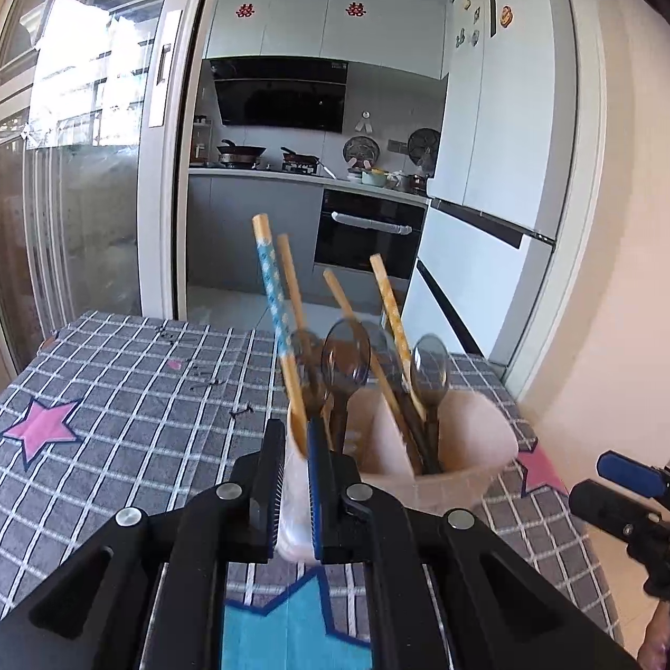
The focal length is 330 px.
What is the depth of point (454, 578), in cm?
5.0
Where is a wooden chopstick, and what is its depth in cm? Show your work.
Pixel: (277, 301)
Endpoints: (259, 215), (305, 456)
Apparent span = √((305 - 259)² + (456 - 215)²) = 245 px
Actual span ≈ 13.8 cm
Depth = focal length × actual span / apparent span = 330 × 13.8 / 245 = 18.6 cm
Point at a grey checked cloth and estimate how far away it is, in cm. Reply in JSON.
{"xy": [175, 399], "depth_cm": 37.6}
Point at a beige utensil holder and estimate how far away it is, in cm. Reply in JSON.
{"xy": [477, 437], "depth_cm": 21.6}
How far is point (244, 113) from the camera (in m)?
1.864
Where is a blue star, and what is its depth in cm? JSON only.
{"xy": [289, 621], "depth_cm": 17.7}
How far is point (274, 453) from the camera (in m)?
0.099
